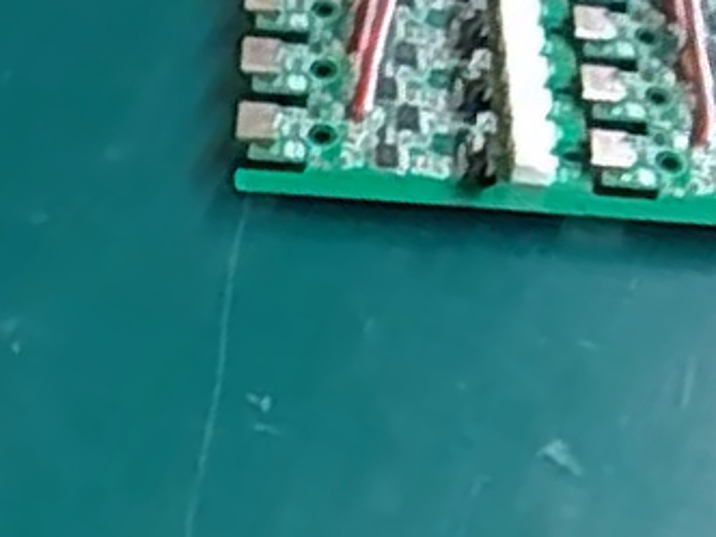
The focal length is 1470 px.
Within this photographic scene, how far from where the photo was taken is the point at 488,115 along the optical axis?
0.868ft

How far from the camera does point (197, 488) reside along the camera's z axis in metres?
0.228

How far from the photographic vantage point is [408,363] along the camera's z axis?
0.805 feet

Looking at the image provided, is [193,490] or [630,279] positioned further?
[630,279]

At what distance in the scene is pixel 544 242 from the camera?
26.1 centimetres

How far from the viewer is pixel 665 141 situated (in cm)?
26.8

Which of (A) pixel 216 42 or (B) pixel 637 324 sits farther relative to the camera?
(A) pixel 216 42

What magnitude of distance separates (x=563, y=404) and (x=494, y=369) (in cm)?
1.3

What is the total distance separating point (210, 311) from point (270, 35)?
0.058 m

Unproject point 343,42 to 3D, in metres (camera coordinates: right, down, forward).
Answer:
(-0.003, -0.042, 0.274)

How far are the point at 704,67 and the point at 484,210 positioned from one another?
55 mm

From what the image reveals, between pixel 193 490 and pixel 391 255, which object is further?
pixel 391 255

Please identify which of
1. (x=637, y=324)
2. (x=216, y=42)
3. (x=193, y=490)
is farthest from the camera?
(x=216, y=42)

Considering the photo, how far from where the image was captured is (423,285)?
255 millimetres

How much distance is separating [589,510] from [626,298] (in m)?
0.042

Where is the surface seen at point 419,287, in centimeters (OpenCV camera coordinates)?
(1.1, 0.3, 25.5)

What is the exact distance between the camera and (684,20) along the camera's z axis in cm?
28.6

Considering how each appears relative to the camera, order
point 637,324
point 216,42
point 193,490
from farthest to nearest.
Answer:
1. point 216,42
2. point 637,324
3. point 193,490

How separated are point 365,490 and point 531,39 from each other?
94 mm

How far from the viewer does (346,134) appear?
262mm

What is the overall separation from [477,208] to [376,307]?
0.026 meters

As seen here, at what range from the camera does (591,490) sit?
9.28 inches

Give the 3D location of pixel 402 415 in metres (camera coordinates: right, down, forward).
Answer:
(0.007, 0.024, 0.239)
